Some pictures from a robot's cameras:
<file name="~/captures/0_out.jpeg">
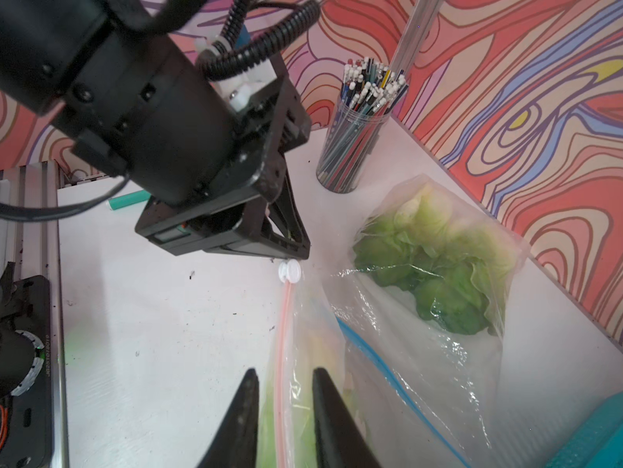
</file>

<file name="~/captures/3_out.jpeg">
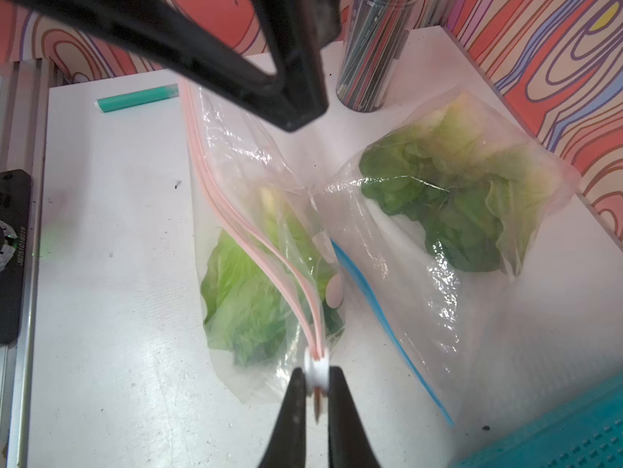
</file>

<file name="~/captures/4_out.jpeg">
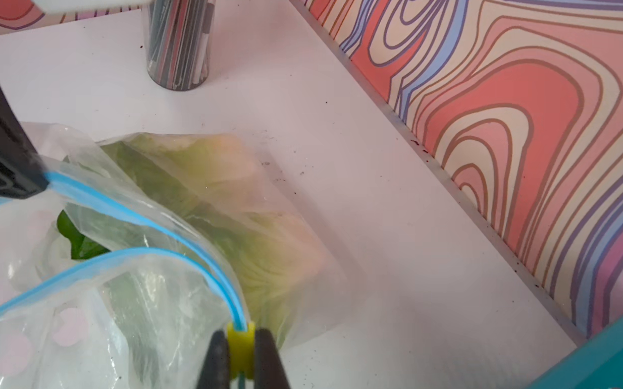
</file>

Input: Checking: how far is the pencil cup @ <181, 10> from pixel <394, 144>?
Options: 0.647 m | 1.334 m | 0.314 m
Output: 0.314 m
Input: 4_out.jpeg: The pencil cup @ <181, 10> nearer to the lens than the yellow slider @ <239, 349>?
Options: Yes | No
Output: No
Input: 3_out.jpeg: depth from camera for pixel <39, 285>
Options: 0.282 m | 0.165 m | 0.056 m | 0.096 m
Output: 0.282 m
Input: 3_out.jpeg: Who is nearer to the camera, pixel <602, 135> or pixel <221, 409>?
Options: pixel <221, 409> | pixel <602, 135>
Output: pixel <221, 409>
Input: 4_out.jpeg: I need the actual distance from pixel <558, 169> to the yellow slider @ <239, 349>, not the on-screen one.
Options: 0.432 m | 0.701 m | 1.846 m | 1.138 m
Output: 0.432 m
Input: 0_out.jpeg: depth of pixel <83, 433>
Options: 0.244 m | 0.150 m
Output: 0.244 m
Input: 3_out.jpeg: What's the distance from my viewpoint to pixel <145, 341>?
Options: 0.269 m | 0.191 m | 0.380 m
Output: 0.269 m
